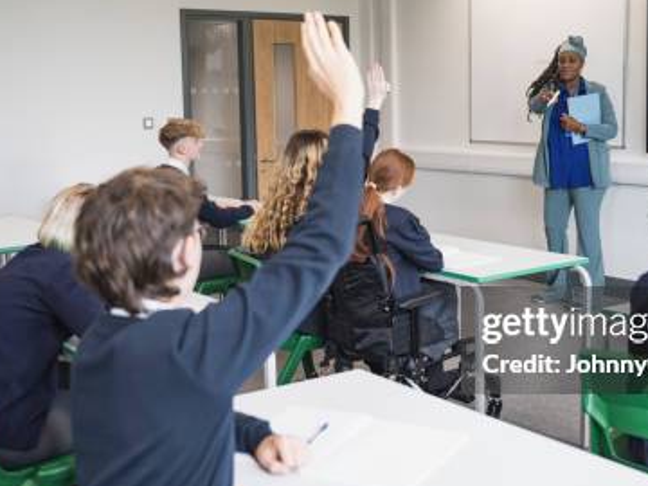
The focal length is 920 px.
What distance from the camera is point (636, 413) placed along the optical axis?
7.22 feet

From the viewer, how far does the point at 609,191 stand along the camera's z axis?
6.30 metres

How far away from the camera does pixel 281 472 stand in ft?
5.77

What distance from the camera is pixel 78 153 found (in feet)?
22.6

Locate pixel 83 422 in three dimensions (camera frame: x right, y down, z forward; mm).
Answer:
(-386, 287, 1513)

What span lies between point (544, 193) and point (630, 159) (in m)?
0.65

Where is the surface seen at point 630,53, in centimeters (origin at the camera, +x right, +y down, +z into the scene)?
(205, -127, 607)

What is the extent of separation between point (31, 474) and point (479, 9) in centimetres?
565

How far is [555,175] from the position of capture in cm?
613

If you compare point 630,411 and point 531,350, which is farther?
point 531,350

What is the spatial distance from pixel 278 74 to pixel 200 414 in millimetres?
6633

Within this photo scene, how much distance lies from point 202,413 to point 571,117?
4.91m

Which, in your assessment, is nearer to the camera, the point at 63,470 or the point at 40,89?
the point at 63,470

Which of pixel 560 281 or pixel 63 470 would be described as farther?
pixel 560 281

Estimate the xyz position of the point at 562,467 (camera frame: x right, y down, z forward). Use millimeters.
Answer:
(451, 424, 1744)

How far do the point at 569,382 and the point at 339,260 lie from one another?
11.2ft

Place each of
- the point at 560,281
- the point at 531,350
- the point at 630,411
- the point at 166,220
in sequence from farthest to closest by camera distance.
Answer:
the point at 560,281
the point at 531,350
the point at 630,411
the point at 166,220

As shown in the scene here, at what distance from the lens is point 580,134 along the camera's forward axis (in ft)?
19.4

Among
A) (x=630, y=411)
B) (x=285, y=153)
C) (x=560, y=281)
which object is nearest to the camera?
(x=630, y=411)

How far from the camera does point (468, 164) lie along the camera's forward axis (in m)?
7.33

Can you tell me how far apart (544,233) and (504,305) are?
876 mm

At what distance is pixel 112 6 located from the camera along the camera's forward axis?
6.90 m

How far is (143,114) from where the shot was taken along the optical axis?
23.5 ft
